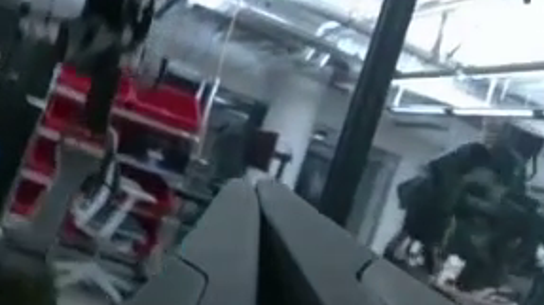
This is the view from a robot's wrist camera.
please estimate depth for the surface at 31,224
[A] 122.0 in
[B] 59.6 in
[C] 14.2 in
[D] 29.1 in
[D]
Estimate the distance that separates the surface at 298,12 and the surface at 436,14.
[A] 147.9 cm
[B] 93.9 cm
[B]
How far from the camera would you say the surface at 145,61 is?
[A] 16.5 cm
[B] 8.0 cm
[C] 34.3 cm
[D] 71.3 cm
[D]
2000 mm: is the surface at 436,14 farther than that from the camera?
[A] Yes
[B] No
[A]
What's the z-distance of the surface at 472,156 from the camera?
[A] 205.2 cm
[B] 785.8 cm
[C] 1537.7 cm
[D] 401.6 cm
[D]
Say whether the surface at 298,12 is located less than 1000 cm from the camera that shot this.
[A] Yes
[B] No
[A]
